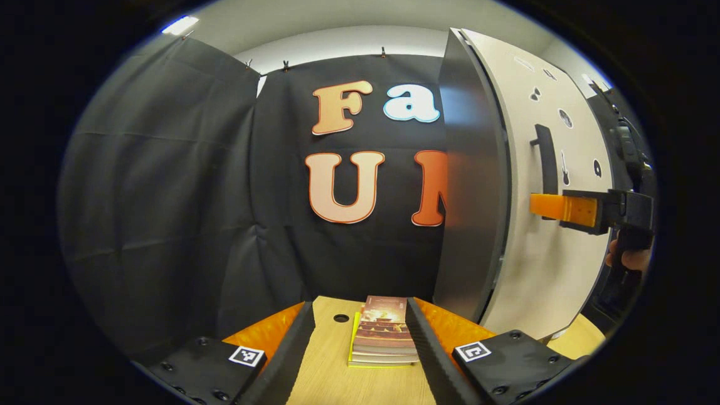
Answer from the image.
The distance from the surface at column 337, row 140 to the surface at column 523, row 205 is 723 millimetres.
The estimated depth of the surface at column 523, row 205 from the camera is 216 millimetres.
Looking through the camera, the surface at column 333, row 209 is about 790 millimetres away.
The distance from the surface at column 373, row 314 to the surface at column 485, row 146 is 517 millimetres.
In camera coordinates, the surface at column 373, row 314 has a depth of 468 millimetres.
